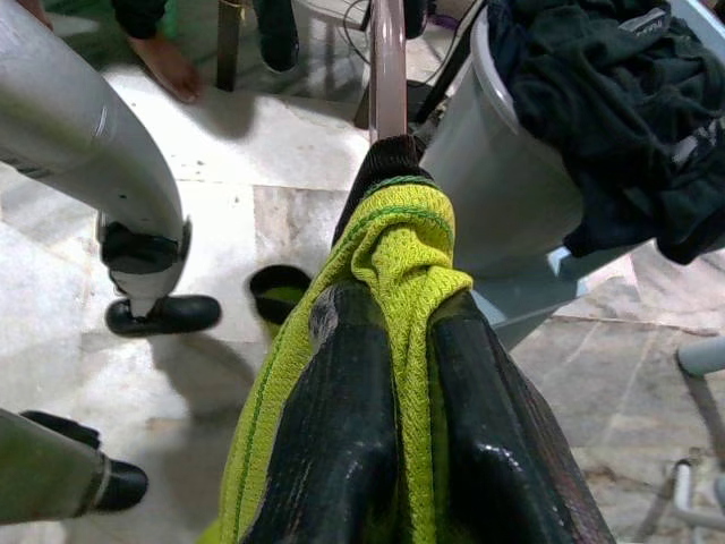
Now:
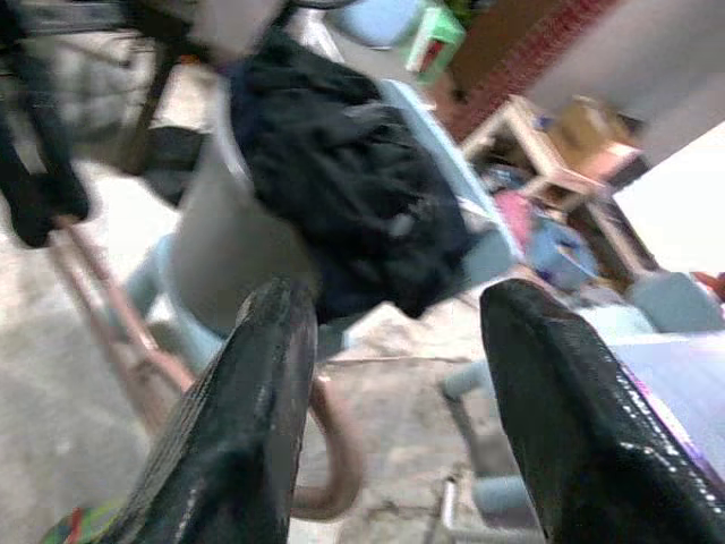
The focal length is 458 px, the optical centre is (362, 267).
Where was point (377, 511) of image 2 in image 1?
[592, 474]
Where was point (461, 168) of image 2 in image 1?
out of view
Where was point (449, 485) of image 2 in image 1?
[683, 468]
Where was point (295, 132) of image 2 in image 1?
[570, 51]
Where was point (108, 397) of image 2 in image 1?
hidden
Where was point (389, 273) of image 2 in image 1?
[665, 206]
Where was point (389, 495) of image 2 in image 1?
[607, 461]
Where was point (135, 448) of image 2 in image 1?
hidden
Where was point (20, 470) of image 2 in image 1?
hidden
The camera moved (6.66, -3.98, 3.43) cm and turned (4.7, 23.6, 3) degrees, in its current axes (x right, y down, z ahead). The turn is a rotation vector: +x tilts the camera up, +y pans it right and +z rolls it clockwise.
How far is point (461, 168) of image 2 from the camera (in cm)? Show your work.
In image 1: out of view, so can't triangulate
Depth by eye ≈ 69.9 cm
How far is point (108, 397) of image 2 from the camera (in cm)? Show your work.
In image 1: hidden, so can't triangulate
Depth by eye ≈ 84.4 cm
